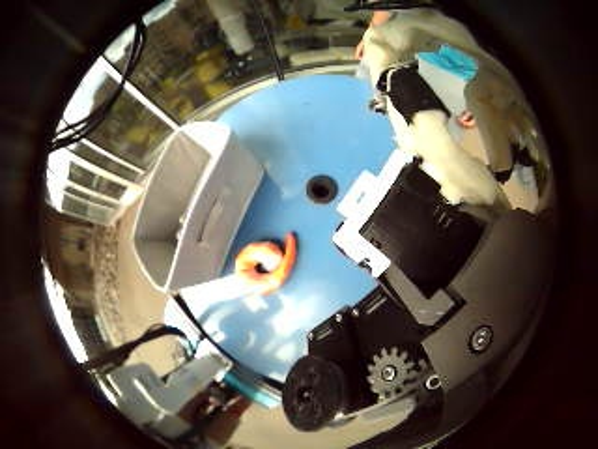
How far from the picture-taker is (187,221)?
0.626 ft

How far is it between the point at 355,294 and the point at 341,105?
0.53 metres

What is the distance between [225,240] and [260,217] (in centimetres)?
10.1

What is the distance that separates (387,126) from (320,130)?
0.20 metres

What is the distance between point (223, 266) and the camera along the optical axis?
0.34 m

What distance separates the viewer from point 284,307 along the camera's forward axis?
29.3 centimetres

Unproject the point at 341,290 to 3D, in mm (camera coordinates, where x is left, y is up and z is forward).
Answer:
(-92, -149, 279)

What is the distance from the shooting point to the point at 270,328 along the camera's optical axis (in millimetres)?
290

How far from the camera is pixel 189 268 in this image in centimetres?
22.5

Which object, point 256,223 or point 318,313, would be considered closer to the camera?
point 318,313

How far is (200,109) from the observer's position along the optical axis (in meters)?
1.31

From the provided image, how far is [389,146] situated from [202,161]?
0.55 m

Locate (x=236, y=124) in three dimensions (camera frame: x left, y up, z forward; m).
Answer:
(0.227, 0.356, 0.427)

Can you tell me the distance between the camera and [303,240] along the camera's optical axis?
31.2 centimetres

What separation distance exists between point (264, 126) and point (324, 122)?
19.0cm

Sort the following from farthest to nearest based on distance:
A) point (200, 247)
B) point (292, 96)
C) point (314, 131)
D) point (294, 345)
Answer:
point (292, 96), point (314, 131), point (294, 345), point (200, 247)

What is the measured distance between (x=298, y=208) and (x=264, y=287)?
0.616ft

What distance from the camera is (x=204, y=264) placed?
10.50 inches

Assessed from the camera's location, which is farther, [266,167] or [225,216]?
[266,167]

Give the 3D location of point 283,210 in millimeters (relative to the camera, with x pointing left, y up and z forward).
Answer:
(36, 27, 333)

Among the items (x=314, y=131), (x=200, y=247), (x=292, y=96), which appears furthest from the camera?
(x=292, y=96)

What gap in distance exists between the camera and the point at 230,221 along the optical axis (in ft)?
1.01
